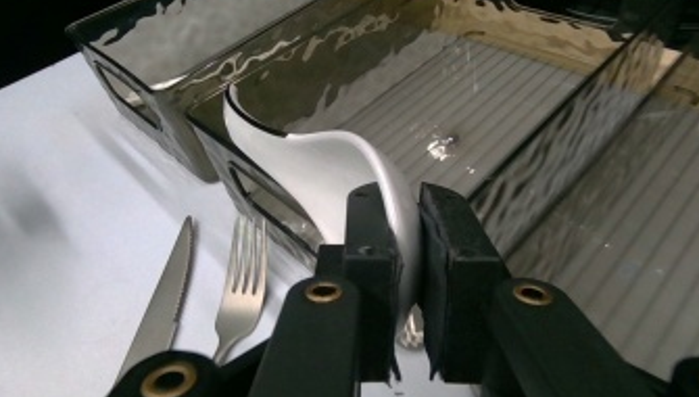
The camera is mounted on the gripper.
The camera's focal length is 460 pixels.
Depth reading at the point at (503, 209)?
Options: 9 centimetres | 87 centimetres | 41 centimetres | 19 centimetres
19 centimetres
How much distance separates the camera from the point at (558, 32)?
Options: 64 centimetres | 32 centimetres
32 centimetres
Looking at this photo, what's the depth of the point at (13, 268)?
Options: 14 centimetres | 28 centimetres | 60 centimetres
28 centimetres
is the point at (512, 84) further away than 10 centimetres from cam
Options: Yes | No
Yes
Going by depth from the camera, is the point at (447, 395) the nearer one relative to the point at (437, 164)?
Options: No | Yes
Yes
